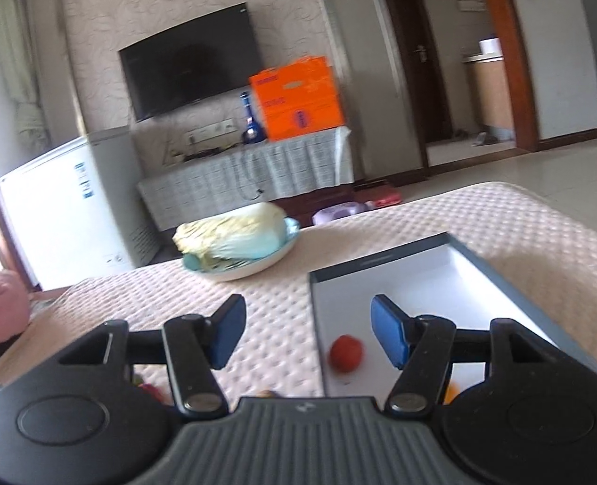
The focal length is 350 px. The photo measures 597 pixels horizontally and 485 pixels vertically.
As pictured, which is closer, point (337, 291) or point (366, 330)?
point (366, 330)

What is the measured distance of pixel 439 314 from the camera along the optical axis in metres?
0.317

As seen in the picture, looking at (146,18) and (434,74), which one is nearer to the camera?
(146,18)

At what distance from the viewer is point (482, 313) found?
0.296 meters

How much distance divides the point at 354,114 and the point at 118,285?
1.844m

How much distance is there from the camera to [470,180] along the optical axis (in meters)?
2.065

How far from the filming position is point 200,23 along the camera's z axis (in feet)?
5.913

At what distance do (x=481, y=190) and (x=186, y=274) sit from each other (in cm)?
55.4

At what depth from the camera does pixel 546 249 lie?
34.8cm

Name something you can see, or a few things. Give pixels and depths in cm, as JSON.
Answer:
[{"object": "grey box", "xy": [458, 248], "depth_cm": 36.2}, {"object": "small red fruit", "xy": [347, 353], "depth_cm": 27.9}]

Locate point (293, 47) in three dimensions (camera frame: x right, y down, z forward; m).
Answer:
(-0.035, -1.213, 1.949)

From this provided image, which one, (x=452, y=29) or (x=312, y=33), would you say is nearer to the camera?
(x=312, y=33)

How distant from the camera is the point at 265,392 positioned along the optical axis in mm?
290

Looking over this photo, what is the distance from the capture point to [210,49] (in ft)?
6.151

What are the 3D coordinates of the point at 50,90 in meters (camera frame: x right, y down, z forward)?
(-1.898, -1.098, 1.963)

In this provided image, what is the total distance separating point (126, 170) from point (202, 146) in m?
0.534

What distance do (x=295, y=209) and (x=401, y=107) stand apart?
3.159 ft

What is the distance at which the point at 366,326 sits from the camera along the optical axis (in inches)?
13.23
